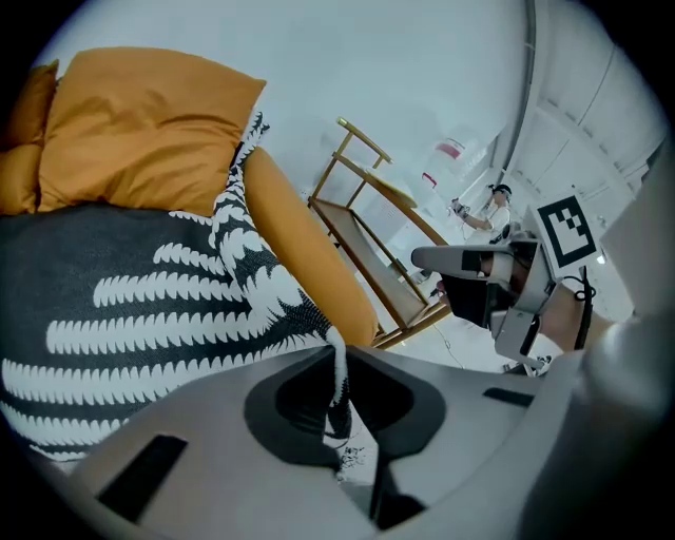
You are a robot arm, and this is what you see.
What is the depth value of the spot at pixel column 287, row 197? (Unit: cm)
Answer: 28.6 centimeters
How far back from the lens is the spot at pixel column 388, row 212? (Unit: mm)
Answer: 924 millimeters
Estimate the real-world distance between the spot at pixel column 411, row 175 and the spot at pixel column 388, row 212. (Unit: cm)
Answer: 27.4 centimeters
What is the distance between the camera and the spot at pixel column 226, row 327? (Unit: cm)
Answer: 20.9 centimeters
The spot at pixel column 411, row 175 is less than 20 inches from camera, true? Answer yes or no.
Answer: no
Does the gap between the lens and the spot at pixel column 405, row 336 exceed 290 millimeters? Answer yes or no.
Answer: yes
